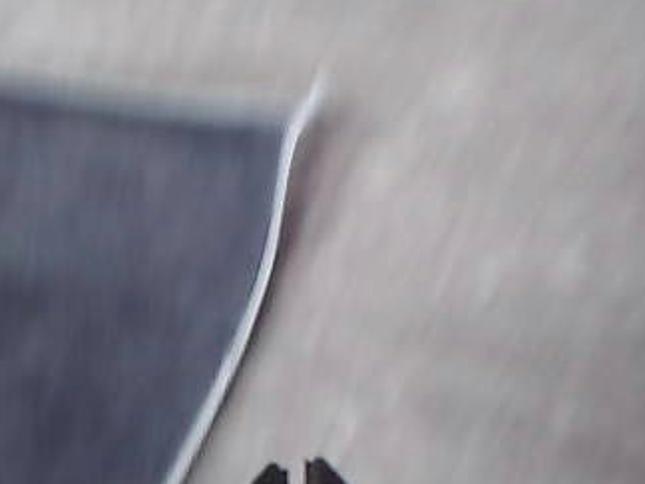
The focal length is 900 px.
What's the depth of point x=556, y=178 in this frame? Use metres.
It's 0.289 m away.
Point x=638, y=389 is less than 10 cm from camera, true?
no
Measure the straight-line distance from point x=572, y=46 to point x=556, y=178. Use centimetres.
About 5.0 cm, straight-line.
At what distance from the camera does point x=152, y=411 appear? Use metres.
About 0.317 m.
